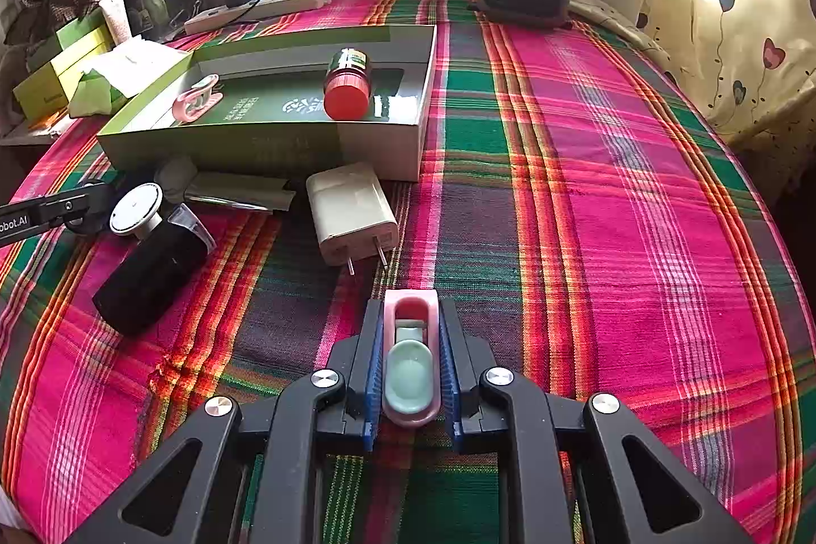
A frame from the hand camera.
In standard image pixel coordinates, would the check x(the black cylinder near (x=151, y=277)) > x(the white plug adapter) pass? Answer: no
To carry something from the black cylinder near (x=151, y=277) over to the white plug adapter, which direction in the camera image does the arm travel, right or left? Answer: right
